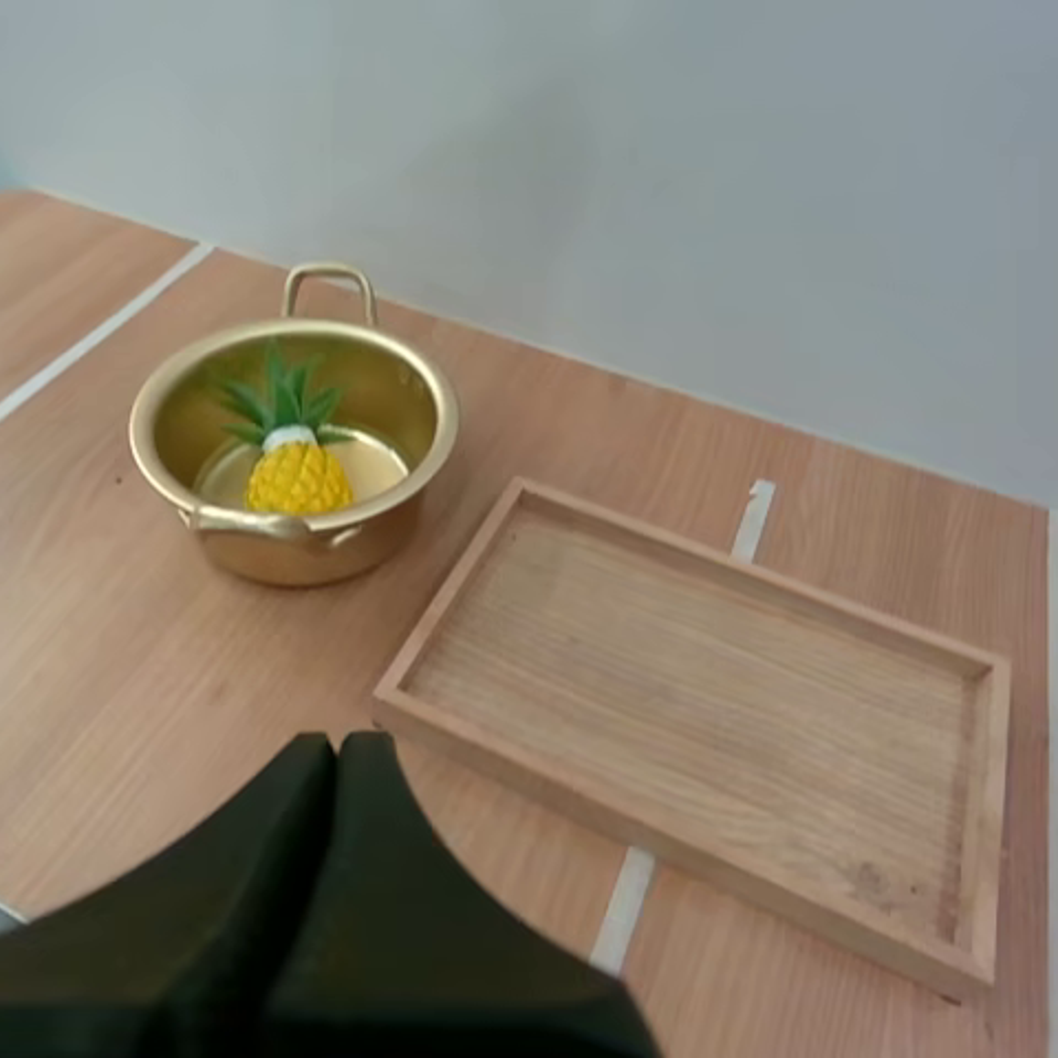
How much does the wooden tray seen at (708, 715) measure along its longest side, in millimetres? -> My estimate is 260 mm.
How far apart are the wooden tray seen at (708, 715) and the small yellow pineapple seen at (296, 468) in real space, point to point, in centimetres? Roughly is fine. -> It's about 23 cm.
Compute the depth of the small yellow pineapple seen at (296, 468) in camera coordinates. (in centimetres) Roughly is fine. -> Roughly 44 cm from the viewpoint.
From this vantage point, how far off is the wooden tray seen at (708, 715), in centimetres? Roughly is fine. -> 40 cm from the camera.
